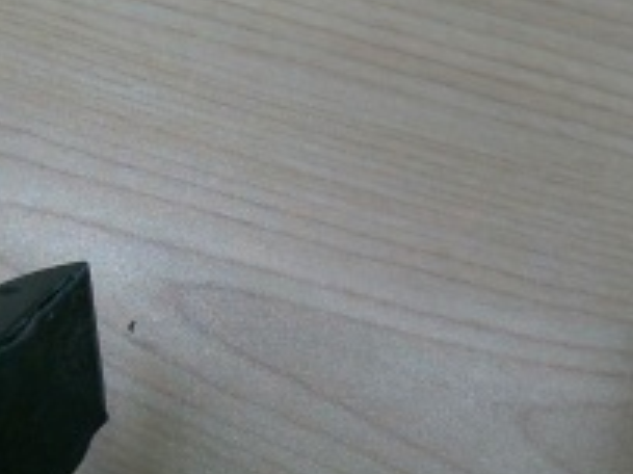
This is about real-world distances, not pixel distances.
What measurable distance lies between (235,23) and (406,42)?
33 millimetres

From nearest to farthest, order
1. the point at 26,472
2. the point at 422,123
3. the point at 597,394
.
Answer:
1. the point at 26,472
2. the point at 597,394
3. the point at 422,123

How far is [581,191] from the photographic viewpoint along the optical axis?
11.4 centimetres

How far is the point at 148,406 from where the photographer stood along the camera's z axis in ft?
0.347

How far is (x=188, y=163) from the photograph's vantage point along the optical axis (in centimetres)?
12.1

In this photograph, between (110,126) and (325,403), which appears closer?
(325,403)

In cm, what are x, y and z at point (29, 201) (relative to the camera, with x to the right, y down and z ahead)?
(-5.0, -0.6, 12.1)

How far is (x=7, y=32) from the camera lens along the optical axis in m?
0.135

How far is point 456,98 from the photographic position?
0.123m

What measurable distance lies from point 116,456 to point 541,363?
0.217ft

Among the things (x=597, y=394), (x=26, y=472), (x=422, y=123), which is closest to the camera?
(x=26, y=472)

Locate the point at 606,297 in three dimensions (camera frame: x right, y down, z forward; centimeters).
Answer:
(4.7, 1.0, 10.7)

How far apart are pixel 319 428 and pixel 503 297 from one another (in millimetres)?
36

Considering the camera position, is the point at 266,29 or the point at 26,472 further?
the point at 266,29

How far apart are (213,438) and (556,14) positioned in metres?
0.099

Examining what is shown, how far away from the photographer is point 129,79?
129 mm

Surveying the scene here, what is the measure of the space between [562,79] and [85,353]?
0.309 feet

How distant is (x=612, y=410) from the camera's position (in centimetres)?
10.0

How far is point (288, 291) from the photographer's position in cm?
11.1

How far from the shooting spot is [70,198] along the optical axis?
0.120 meters

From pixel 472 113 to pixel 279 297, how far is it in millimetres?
48

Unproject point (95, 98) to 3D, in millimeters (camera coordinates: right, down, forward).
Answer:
(-41, -26, 128)

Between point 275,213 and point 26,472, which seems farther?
point 275,213
